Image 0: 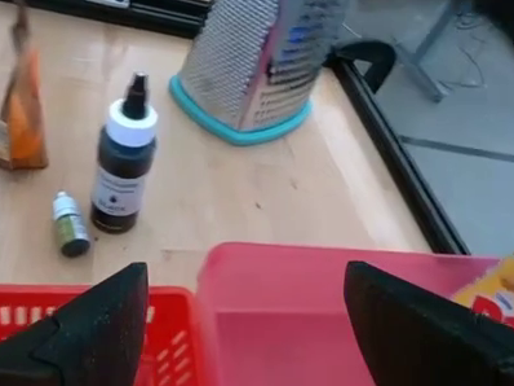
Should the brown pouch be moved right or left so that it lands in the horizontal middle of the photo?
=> Right
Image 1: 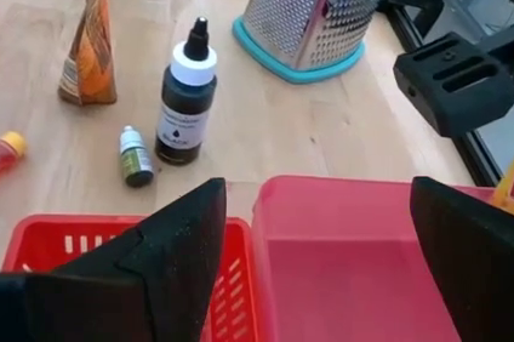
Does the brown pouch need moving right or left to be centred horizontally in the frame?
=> Right
